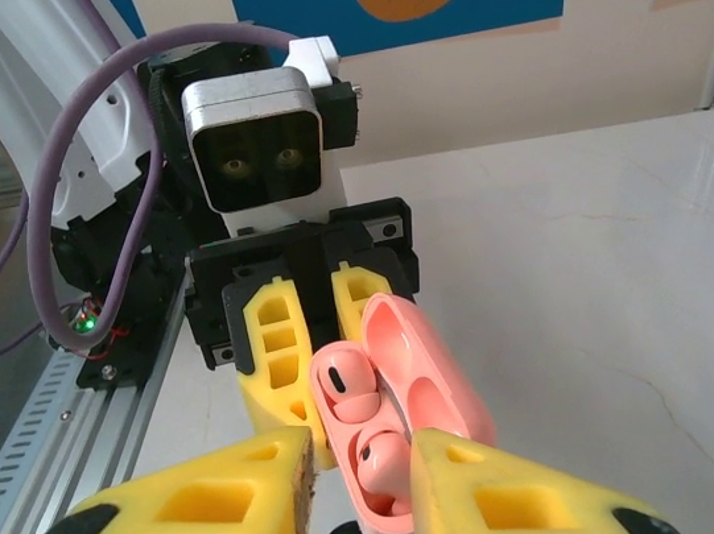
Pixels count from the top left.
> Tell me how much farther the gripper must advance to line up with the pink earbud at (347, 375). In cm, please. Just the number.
4.4
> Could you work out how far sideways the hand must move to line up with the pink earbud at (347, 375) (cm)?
0.4 left
